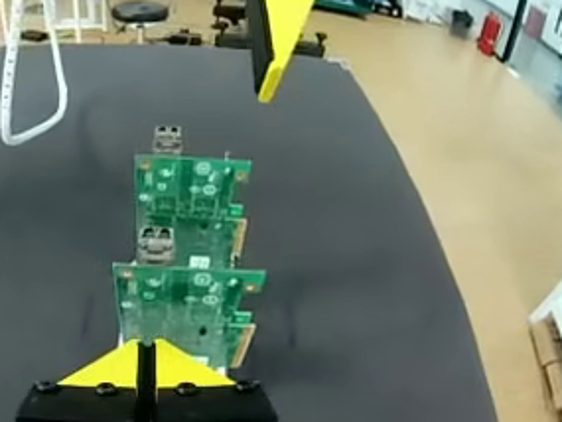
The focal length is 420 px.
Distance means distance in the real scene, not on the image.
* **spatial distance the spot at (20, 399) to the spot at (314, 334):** 22.9 centimetres
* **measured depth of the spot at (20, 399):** 22.8 centimetres
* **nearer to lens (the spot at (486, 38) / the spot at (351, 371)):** the spot at (351, 371)
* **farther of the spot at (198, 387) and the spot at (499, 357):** the spot at (499, 357)
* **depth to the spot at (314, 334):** 32.9 centimetres
